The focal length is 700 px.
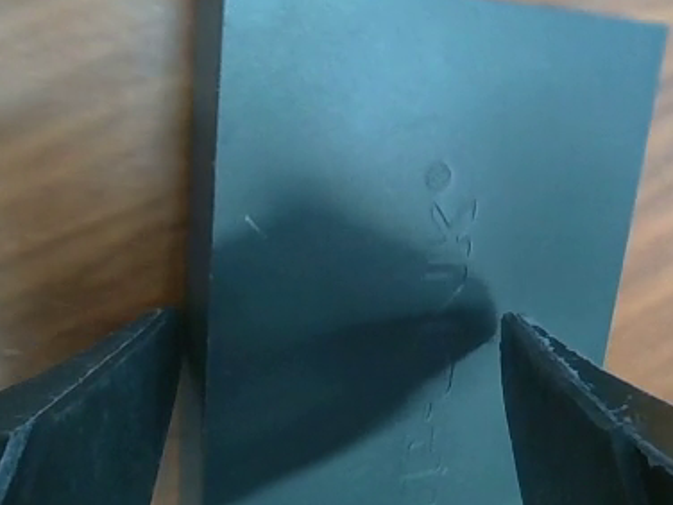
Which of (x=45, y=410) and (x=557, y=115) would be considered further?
(x=557, y=115)

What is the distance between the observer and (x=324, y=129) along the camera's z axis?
0.13 m

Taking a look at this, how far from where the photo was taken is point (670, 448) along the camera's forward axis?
7.7 centimetres

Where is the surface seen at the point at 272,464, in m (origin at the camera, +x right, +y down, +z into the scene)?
(-0.013, 0.043, 0.144)

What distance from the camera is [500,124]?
14.1 centimetres

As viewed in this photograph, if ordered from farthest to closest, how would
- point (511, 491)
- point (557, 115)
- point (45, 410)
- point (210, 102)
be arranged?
point (511, 491) > point (557, 115) > point (210, 102) > point (45, 410)

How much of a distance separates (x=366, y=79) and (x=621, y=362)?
0.14 metres

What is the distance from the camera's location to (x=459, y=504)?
0.553 ft

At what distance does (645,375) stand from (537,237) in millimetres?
92

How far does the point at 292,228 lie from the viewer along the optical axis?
13.1 centimetres

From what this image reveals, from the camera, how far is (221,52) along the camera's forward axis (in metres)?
0.12

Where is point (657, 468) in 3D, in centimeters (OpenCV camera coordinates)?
(3.3, 2.2, 7.1)

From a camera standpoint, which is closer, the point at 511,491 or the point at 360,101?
the point at 360,101

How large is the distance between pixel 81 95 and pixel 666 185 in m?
0.16

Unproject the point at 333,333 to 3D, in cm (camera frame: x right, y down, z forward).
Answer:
(0.0, 1.6, 14.1)

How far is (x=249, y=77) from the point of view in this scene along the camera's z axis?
0.392 ft

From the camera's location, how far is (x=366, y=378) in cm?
14.7

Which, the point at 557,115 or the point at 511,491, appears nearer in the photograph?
the point at 557,115

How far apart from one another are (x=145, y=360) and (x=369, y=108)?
62mm

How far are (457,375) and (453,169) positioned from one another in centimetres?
4.7

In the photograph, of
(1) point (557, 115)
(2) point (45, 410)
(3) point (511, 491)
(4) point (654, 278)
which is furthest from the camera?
(4) point (654, 278)

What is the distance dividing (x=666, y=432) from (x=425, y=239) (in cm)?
6.8

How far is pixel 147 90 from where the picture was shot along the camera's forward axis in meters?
0.14
